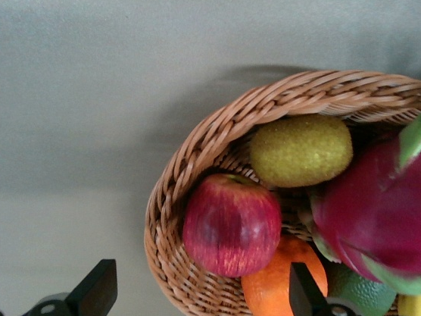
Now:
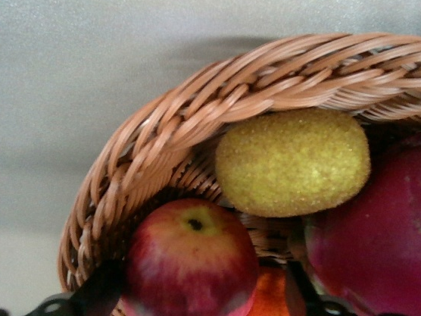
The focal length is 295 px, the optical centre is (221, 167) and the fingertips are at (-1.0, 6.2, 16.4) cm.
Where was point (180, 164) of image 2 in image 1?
[220, 155]
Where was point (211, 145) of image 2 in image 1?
[244, 140]
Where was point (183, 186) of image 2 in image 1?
[223, 169]
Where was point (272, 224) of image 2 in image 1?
[285, 202]
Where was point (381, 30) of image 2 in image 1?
[359, 63]
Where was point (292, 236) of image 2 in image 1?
[301, 209]
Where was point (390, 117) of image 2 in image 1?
[369, 120]
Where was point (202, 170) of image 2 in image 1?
[235, 159]
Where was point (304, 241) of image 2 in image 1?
[310, 207]
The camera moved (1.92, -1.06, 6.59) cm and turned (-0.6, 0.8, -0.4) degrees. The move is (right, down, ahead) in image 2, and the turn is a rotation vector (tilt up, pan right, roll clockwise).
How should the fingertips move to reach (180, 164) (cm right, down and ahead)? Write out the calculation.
Same point in image 1: (220, 155)
Lens distortion: small
With the camera's turn undone = (220, 155) rotated by (0.6, -0.8, 0.4) degrees = (216, 152)
Disparity in x = 216 - 180 = 36 px
Pixels from centre = 216 - 221 = -5 px
Depth = (focal length × move right - pixels from centre × move ahead) / disparity = (295 × 1.92 - (-5) × 6.59) / 36 = (566.4 - (-32.95)) / 36 = 599.35 / 36 = 16.6 cm
Right of the camera = (x - centre x) × depth / focal length = (180 - 221) × 16.6 / 295 = -2.3 cm
Down from the camera = (y - centre y) × depth / focal length = (164 - 167) × 16.6 / 295 = -0.2 cm
Offset = (right, down, depth) - fingertips = (-2.3, -0.2, 16.6) - (-1.0, 6.2, 16.4) = (-1.3, -6.4, 0.2) cm
Between the fingers? no
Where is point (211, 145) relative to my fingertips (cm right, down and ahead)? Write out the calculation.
Same point in image 1: (244, 140)
Lens distortion: small
With the camera's turn undone = (244, 140) rotated by (0.6, -0.8, 0.4) degrees = (240, 137)
Disparity in x = 240 - 211 = 29 px
Pixels from centre = 240 - 221 = 19 px
Depth = (focal length × move right - pixels from centre × move ahead) / disparity = (295 × 1.92 - 19 × 6.59) / 29 = (566.4 - 125.21) / 29 = 441.19 / 29 = 15.2 cm
Right of the camera = (x - centre x) × depth / focal length = (211 - 221) × 15.2 / 295 = -0.5 cm
Down from the camera = (y - centre y) × depth / focal length = (145 - 167) × 15.2 / 295 = -1.1 cm
Offset = (right, down, depth) - fingertips = (-0.5, -1.1, 15.2) - (-1.0, 6.2, 16.4) = (0.5, -7.3, -1.2) cm
Between the fingers? no
